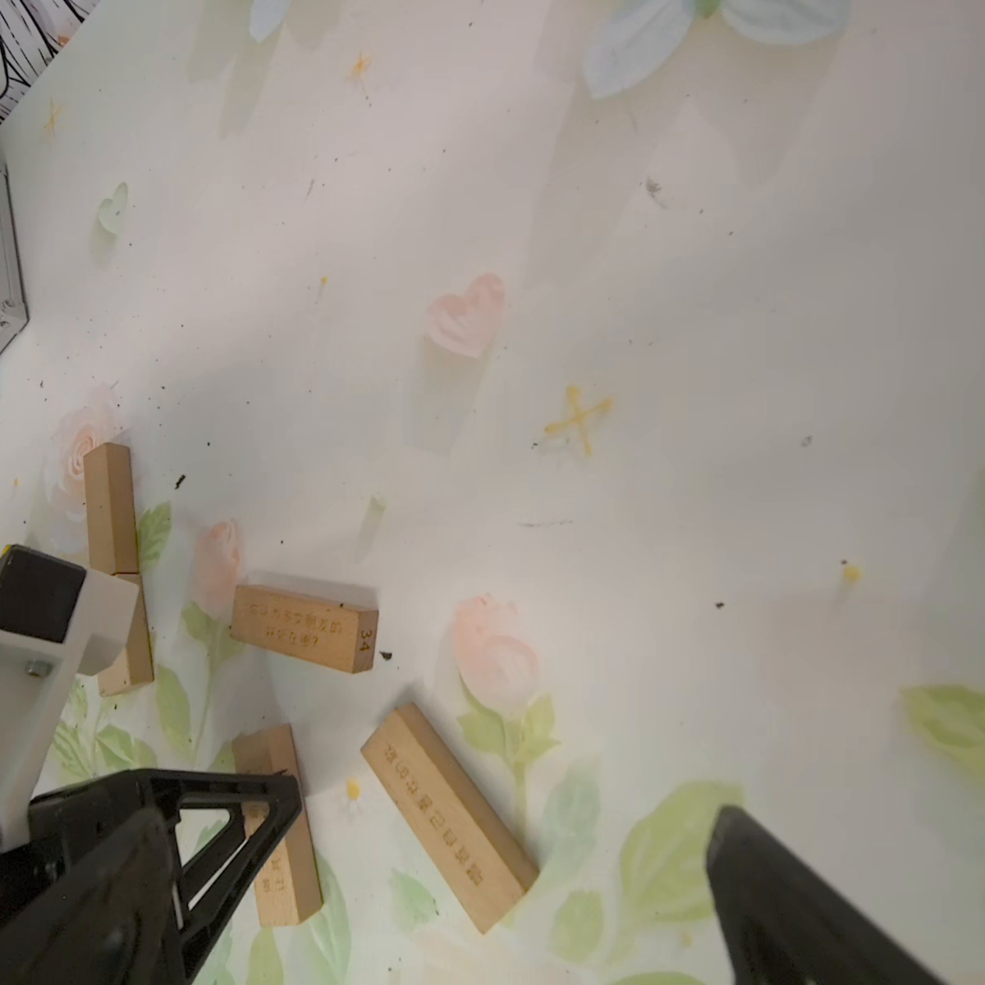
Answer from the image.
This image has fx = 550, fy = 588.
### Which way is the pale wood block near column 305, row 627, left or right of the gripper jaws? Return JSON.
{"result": "left"}

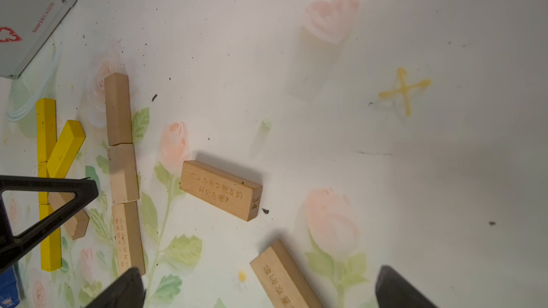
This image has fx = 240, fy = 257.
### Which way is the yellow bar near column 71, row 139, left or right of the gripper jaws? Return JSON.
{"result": "left"}

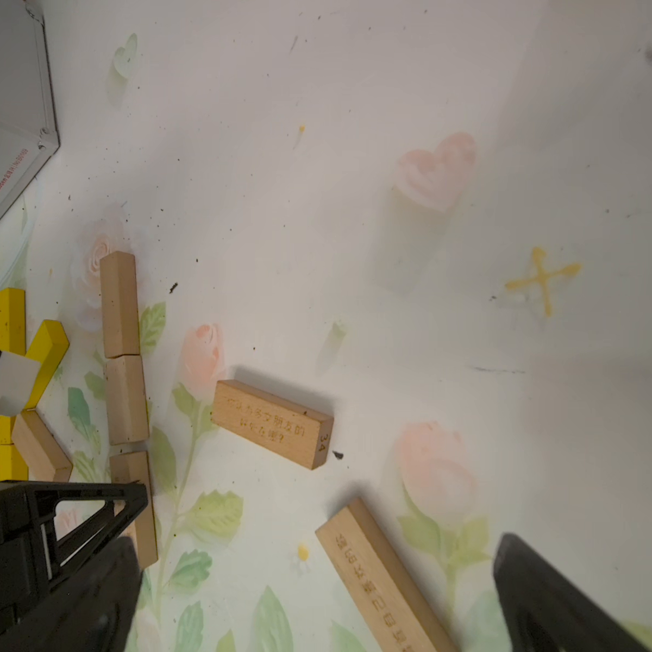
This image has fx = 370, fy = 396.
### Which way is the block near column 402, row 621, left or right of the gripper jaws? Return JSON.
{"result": "right"}

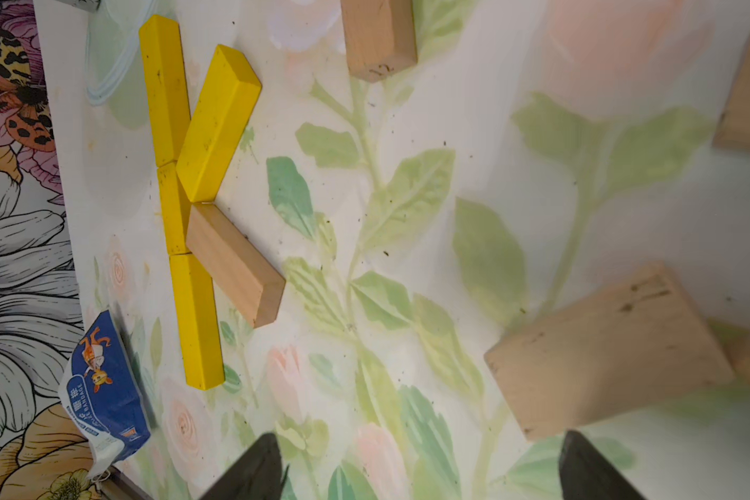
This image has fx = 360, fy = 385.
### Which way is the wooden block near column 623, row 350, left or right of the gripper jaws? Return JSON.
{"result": "right"}

